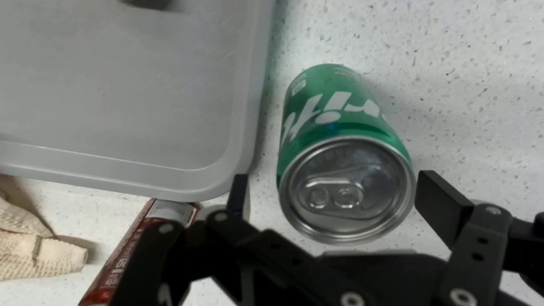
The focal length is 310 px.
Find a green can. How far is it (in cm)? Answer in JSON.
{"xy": [346, 179], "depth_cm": 12.2}
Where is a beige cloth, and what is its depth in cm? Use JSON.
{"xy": [36, 256], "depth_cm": 27.9}
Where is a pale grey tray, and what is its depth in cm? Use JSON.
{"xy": [131, 81], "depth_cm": 21.3}
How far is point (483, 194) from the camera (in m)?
0.242
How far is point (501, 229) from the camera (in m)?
0.099
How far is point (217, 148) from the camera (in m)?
0.235
